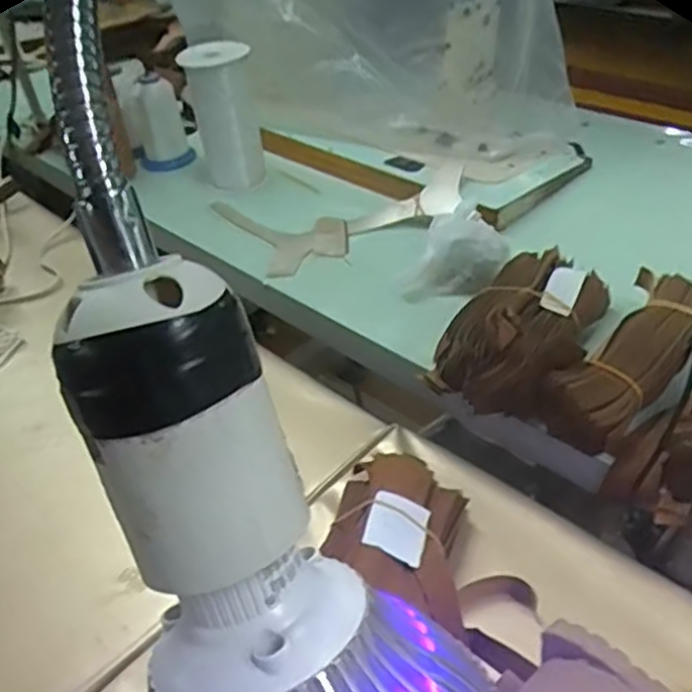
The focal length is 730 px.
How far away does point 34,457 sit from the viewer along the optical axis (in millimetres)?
636

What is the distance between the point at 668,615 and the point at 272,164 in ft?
2.02

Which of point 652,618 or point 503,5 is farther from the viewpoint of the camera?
point 503,5

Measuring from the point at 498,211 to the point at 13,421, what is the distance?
49.3 centimetres

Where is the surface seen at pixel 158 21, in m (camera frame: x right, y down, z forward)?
(-0.267, -0.463, 1.043)

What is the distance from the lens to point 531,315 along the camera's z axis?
57.8cm

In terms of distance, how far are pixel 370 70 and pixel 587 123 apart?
27.2cm

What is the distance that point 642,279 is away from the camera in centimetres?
59.0

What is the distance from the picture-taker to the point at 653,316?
54.0 centimetres

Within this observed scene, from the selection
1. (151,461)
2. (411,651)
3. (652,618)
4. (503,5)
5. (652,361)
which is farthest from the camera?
(503,5)

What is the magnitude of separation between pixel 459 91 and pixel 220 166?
0.905 ft

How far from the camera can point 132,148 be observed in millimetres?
825

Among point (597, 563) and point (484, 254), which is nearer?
point (597, 563)

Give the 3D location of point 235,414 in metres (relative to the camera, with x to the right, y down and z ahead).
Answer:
(-0.020, 0.013, 0.135)

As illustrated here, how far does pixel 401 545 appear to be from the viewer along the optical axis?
0.44 m

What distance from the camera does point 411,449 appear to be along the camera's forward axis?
0.56 metres

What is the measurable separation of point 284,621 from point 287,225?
0.72m

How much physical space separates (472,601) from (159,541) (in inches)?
13.94

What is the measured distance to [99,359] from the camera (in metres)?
0.13

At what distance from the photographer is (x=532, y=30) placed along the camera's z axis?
0.81 meters

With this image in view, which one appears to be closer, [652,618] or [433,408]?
[652,618]

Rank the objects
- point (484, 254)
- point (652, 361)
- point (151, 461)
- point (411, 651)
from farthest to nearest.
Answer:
point (484, 254) > point (652, 361) > point (411, 651) > point (151, 461)

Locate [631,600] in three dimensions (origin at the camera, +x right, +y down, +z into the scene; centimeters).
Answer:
(17.8, 15.9, 45.6)
